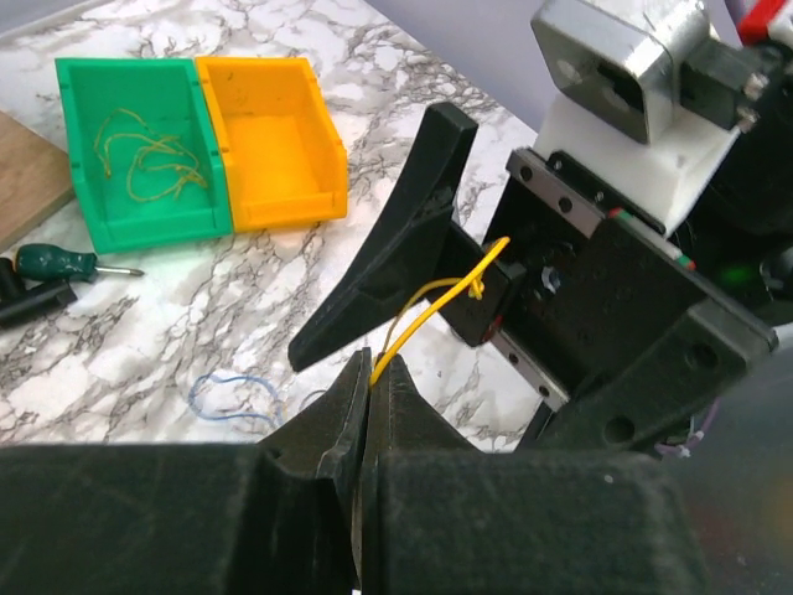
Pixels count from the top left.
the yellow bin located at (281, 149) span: 18.6 centimetres
